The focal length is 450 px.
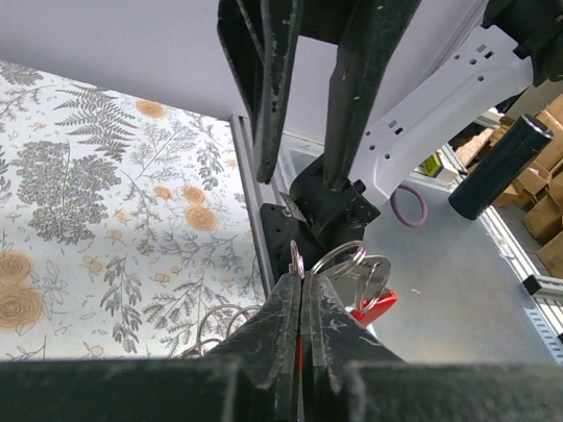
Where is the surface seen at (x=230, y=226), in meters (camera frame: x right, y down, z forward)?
(-0.061, 0.020, 0.558)

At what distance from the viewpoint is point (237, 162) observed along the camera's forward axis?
0.67 metres

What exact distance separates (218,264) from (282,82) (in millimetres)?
388

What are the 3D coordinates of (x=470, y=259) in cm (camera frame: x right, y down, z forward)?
(32.3, 8.3, 74.0)

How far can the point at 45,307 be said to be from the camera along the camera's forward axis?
38.9 centimetres

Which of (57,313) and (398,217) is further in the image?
(398,217)

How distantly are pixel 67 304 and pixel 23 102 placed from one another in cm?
29.3

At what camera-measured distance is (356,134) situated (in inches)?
5.79

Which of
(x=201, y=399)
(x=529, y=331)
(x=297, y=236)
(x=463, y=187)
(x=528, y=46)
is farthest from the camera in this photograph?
(x=463, y=187)

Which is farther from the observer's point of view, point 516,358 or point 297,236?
point 516,358

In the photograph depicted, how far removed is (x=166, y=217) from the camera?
524 millimetres

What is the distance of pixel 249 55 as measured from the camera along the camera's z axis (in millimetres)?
174

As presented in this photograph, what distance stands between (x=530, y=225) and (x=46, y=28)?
10.368ft

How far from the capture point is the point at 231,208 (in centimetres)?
58.1

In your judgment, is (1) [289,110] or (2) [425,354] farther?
(1) [289,110]

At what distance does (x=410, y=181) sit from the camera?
854 mm

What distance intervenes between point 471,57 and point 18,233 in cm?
45.2

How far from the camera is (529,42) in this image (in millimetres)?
381

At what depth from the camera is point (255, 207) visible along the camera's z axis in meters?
0.60

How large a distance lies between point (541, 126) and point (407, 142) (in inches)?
17.99

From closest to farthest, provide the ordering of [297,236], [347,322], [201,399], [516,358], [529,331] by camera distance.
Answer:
[201,399] → [347,322] → [297,236] → [516,358] → [529,331]

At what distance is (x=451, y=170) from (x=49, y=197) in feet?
2.41

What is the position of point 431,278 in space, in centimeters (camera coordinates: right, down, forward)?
(22.5, 10.1, 65.4)
